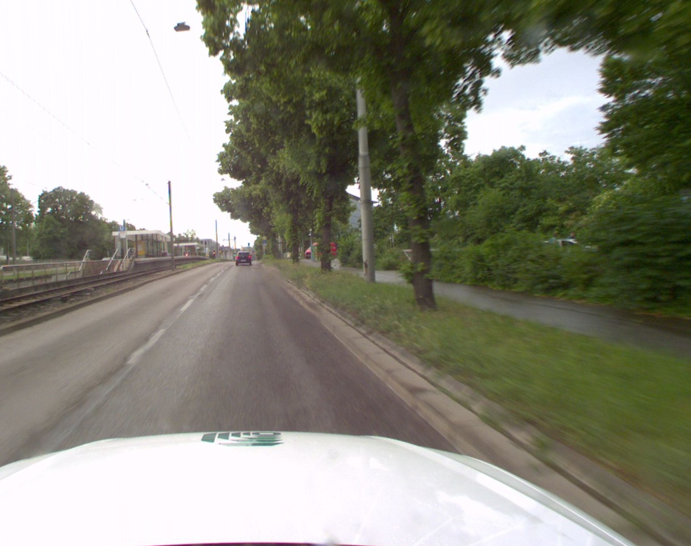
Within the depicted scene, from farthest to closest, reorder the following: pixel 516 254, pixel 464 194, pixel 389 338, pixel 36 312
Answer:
pixel 464 194, pixel 516 254, pixel 36 312, pixel 389 338

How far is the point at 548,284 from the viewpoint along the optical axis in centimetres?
1279

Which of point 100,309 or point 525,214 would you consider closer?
point 100,309

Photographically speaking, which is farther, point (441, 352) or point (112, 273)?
point (112, 273)

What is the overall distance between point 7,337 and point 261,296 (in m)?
8.35

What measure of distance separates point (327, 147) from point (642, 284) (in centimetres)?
1118

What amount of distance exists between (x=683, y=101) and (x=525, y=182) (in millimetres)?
19812

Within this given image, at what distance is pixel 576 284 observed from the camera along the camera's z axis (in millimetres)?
12601

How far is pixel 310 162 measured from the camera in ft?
60.6

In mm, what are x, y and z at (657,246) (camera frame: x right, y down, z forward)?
(5099, -484, 9722)

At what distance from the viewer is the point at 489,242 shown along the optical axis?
15246mm

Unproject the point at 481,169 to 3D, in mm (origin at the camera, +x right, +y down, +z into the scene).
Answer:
(11801, -9490, 48331)

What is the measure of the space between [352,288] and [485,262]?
429 centimetres

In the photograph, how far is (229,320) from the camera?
412 inches

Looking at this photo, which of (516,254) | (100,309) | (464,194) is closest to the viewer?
(100,309)

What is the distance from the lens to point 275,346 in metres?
7.87

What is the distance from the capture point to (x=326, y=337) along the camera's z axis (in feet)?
28.7

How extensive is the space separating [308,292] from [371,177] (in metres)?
5.25

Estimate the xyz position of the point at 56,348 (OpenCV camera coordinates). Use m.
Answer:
(-4.85, 1.28, 7.39)

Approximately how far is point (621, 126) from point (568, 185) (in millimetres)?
15313

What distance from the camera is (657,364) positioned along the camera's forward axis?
5554mm

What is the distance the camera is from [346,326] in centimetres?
897

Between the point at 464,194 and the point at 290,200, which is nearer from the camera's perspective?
the point at 290,200
